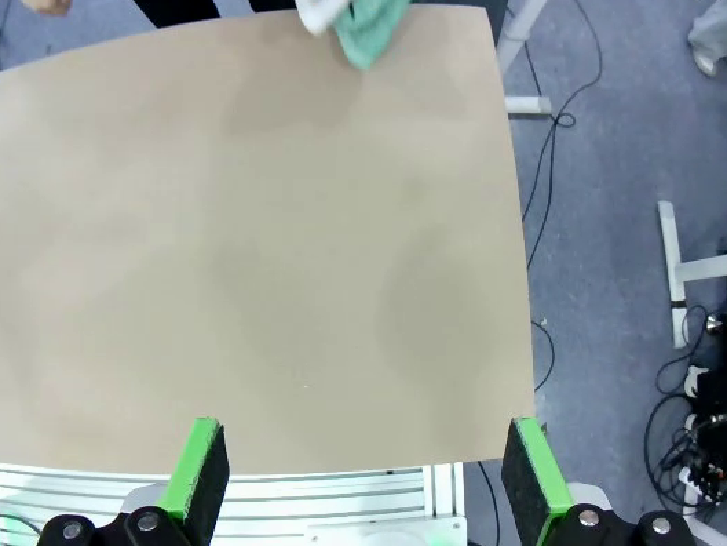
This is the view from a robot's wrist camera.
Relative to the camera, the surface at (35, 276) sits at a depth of 0.57 m.
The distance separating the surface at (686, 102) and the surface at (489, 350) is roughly 1.68 m.
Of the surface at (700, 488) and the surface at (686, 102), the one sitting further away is the surface at (686, 102).
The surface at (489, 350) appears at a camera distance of 0.57 m.
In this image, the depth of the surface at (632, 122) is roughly 1.56 m.
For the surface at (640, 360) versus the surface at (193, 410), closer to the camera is the surface at (193, 410).
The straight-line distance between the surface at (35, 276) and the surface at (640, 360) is 1.65 m.
